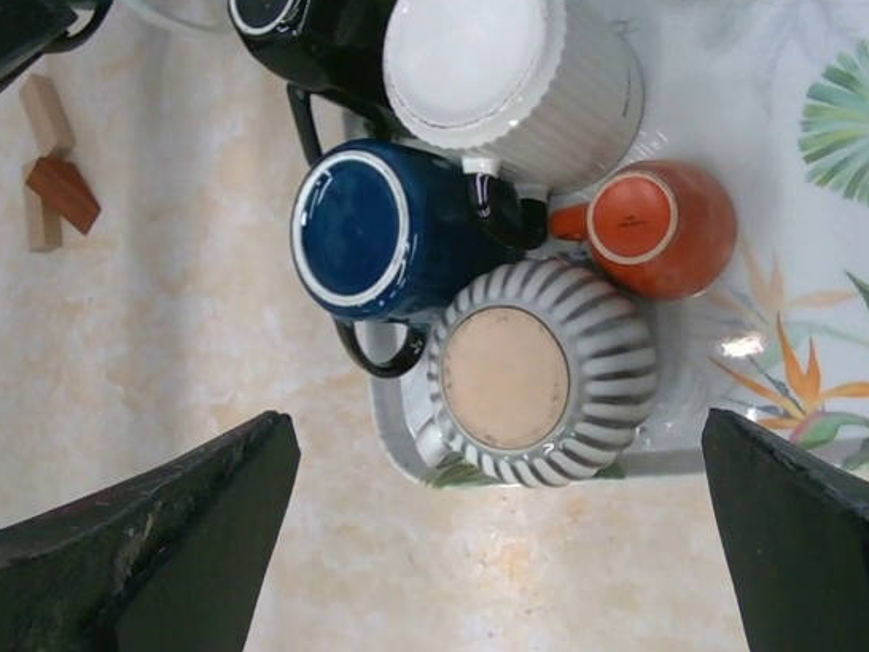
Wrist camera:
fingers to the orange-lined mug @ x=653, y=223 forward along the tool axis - 5 in.
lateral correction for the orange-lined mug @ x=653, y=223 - Right.
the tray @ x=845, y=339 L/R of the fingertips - Right.
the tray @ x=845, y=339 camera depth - 12 in.
